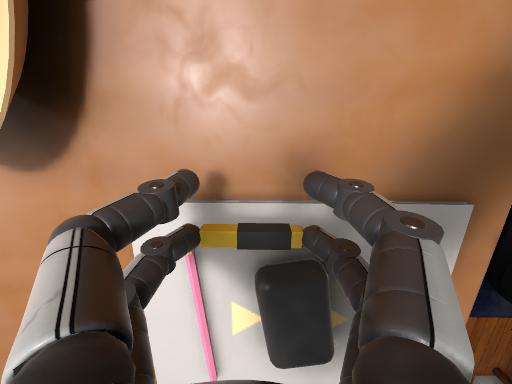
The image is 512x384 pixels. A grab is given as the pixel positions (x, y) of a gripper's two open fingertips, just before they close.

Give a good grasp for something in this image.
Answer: [[250, 311], [338, 298]]

